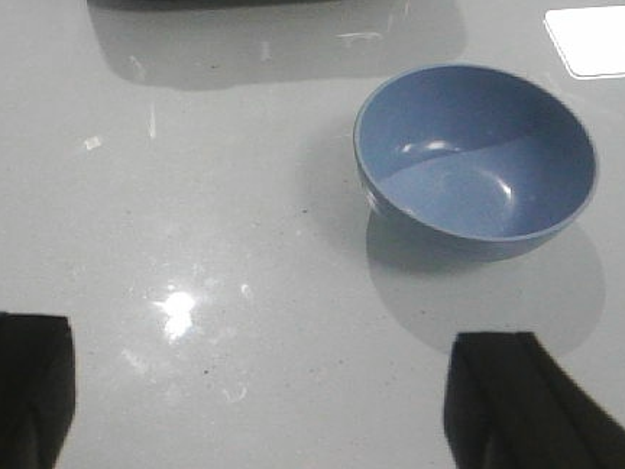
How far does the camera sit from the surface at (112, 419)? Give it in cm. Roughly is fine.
36
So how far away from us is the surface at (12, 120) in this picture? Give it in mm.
475
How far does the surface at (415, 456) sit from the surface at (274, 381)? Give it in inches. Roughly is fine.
3
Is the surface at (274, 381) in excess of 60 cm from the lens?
Nope.
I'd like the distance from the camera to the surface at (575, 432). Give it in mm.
87
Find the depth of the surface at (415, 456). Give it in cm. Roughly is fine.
36
